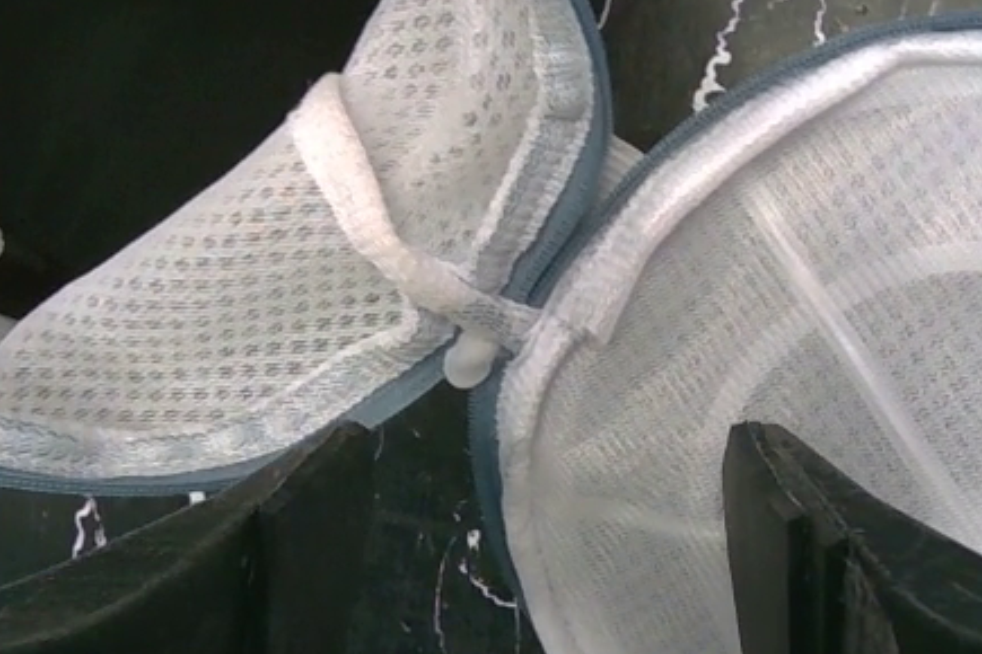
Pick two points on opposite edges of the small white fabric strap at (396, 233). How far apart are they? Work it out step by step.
True span ≈ 4.8 cm
Opposite edges: (295, 112), (495, 350)
Span in pixels = √((495 − 295)² + (350 − 112)²) = 311 px
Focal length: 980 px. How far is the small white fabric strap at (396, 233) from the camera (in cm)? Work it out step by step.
Distance = focal length × true span ÷ span in pixels = 980 × 4.8 ÷ 311 = 15.1 cm
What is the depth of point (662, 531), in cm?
16.8
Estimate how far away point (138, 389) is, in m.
0.162
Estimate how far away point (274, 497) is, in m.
0.105
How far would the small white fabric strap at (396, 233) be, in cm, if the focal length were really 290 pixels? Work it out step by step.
Distance = focal length × true span ÷ span in pixels = 290 × 4.8 ÷ 311 = 4.5 cm
